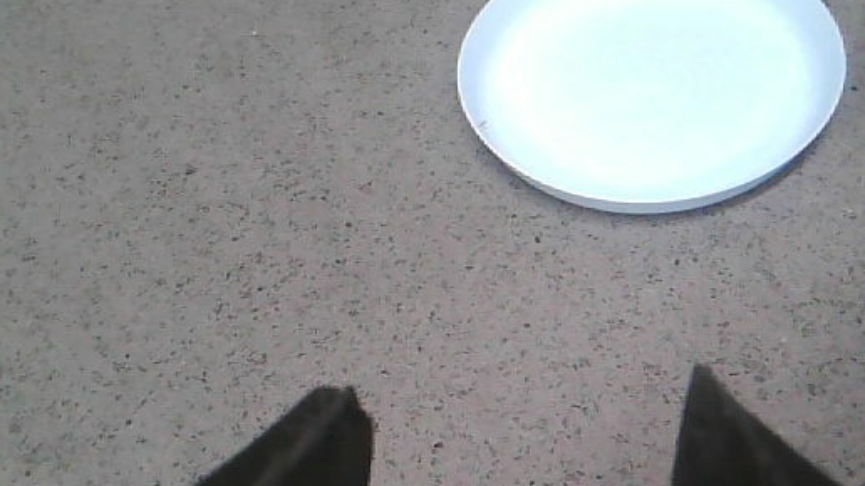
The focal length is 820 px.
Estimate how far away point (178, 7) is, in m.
0.49
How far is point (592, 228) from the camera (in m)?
0.36
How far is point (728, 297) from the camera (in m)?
0.34
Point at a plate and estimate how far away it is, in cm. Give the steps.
Position in the image: (654, 71)
Endpoints: (456, 76), (845, 76)
Size in pixels = 845 - 456 = 389 px
Real size ≈ 18.2 cm
Depth = focal length × real size / size in pixels = 820 × 18.2 / 389 = 38.4 cm
